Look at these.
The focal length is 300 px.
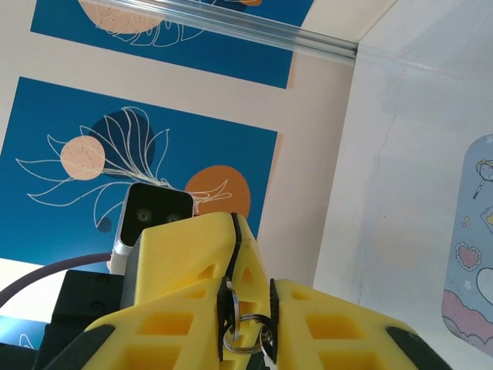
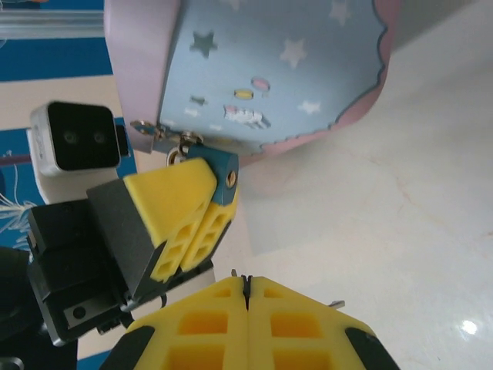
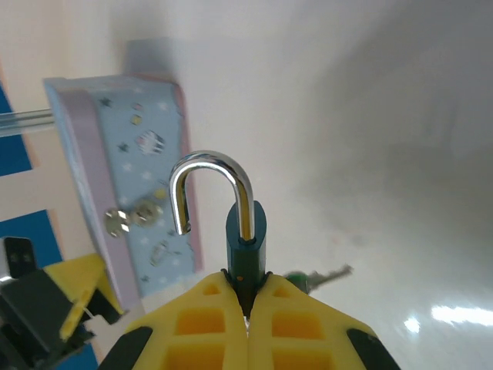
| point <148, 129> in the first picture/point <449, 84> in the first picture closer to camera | Point <449, 84> in the first picture. |
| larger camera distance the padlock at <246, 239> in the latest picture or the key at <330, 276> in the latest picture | The key. |
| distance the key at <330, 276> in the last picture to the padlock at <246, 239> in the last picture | 7.3 cm. |
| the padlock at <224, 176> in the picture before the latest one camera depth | 13.5 cm. |
